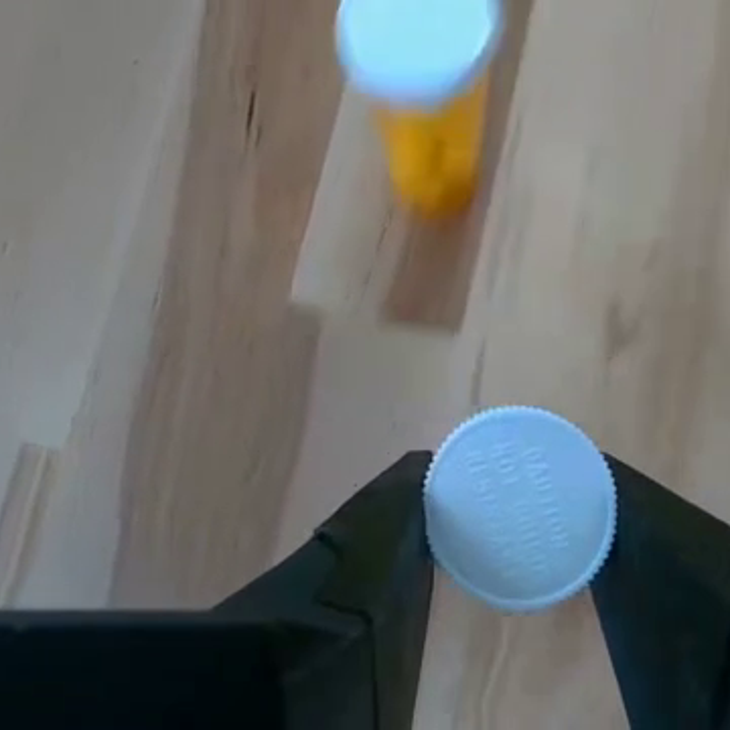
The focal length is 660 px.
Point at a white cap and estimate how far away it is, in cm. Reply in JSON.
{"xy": [520, 493], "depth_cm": 8.9}
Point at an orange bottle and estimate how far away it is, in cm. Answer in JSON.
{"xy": [416, 43], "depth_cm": 10.8}
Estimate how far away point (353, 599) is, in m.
0.06
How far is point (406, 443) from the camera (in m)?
0.16
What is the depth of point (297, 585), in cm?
6.2
